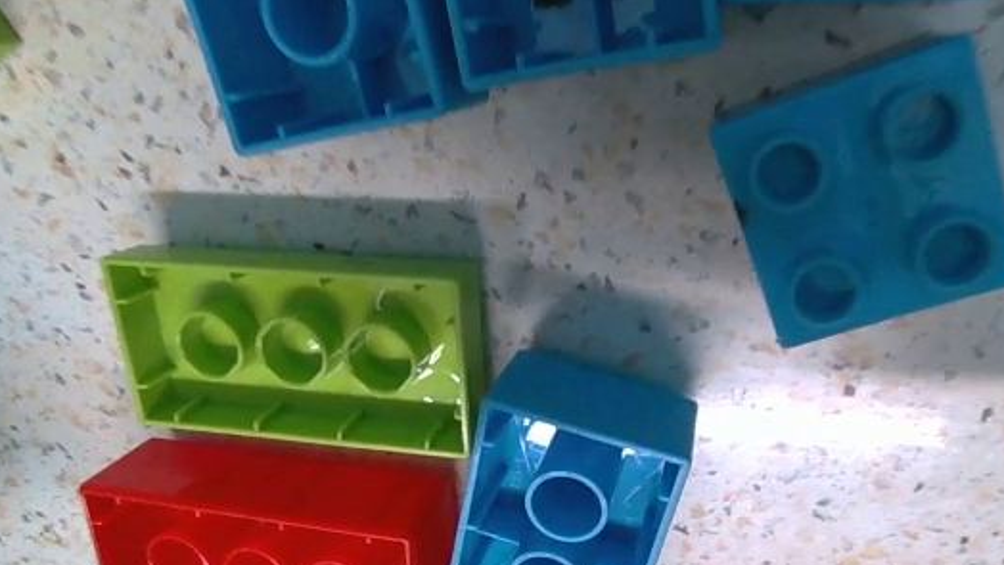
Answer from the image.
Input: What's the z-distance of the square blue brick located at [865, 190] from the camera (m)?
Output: 0.093
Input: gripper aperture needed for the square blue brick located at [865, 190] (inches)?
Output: 1.2
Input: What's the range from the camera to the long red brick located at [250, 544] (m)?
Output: 0.134
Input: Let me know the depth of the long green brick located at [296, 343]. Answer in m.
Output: 0.130
